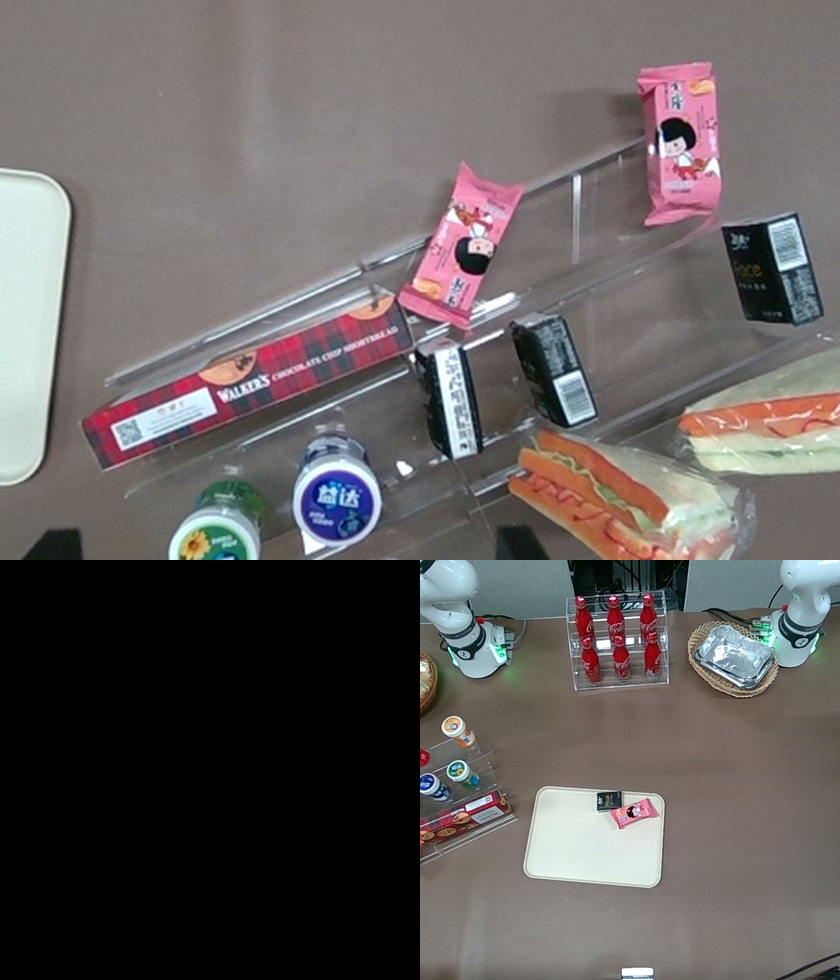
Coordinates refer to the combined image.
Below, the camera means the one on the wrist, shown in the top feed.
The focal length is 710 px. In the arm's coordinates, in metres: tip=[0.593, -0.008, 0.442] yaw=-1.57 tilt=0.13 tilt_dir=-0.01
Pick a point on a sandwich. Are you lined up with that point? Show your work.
Sandwich: pixel (811, 428)
Going straight down, the gripper lands at: (329, 368)
Error right in the image ≈ 0.280 m
Error up in the image ≈ -0.030 m
Image right, in the arm's axes = (cos(yaw), sin(yaw)) = (cos(-1.57), sin(-1.57)) = (0.001, -1.000)
Image up, in the arm's axes = (-sin(yaw), cos(yaw)) = (1.000, 0.001)
Move = error right · image right + error up · image up = 0.280 · (0.001, -1.000) + (-0.030) · (1.000, 0.001) = (-0.030, -0.280) m
Target = tip + move = (0.593, -0.008) + (-0.030, -0.280) = (0.563, -0.288) m
Distance to move = √((-0.030)² + (-0.280)²) = 0.282 m
Lined up (within 0.02 m)? 0.282 ≥ 0.02, so no
